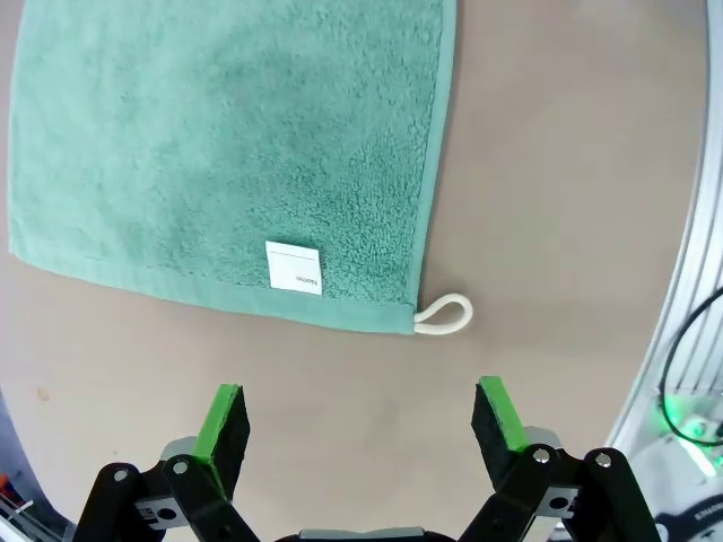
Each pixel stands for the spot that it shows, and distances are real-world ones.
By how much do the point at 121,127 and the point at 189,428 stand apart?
0.225m

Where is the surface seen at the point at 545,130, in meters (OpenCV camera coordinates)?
(0.095, -0.076, 0.187)

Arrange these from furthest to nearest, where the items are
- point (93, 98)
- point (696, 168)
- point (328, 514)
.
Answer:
point (328, 514), point (93, 98), point (696, 168)

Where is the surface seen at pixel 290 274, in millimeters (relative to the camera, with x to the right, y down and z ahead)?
(-40, -2, 232)

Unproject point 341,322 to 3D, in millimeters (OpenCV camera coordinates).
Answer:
(-11, 26, 236)

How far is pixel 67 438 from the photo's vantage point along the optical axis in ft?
1.091

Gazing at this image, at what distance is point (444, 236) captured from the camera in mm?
213

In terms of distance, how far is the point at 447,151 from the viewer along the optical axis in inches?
7.84

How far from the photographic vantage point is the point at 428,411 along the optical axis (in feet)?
0.809

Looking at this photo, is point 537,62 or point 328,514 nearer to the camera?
point 537,62

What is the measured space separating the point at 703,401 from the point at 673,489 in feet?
0.379

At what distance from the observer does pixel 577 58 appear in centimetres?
17.1

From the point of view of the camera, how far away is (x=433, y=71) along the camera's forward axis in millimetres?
187

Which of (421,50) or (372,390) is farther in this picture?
(372,390)

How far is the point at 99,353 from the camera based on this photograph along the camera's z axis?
0.921 feet

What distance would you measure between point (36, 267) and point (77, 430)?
6.78 inches

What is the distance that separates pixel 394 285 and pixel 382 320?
0.073ft

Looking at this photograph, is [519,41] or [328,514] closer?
[519,41]

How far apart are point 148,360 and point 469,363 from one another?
0.224 meters

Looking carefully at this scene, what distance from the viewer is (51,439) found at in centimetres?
34.3

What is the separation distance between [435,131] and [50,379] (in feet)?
1.297

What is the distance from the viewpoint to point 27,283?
0.276 m

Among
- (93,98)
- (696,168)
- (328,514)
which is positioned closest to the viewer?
(696,168)
